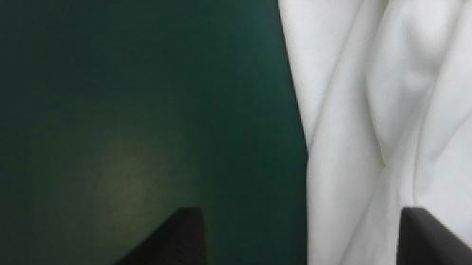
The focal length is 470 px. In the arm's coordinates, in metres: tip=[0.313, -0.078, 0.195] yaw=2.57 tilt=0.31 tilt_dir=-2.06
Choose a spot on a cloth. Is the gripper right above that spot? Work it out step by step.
Cloth: at (446, 35)
Where the gripper would land: (309, 166)
Gap right in the image ~ 0.062 m
Gap up in the image ~ 0.060 m
Image right, in the arm's axes = (cos(yaw), sin(yaw)) = (cos(2.57), sin(2.57)) = (-0.841, 0.541)
Image up, in the arm's axes = (-sin(yaw), cos(yaw)) = (-0.541, -0.841)
Move = gap right * image right + gap up * image up = 0.062 * (-0.841, 0.541) + 0.060 * (-0.541, -0.841) = (-0.085, -0.017) m
Goal = tip + move = (0.313, -0.078) + (-0.085, -0.017) = (0.228, -0.095) m
Length of the move = sqrt((-0.085)**2 + (-0.017)**2) = 0.087 m
Lined up (within 0.02 m)? 0.087 >= 0.02, so no
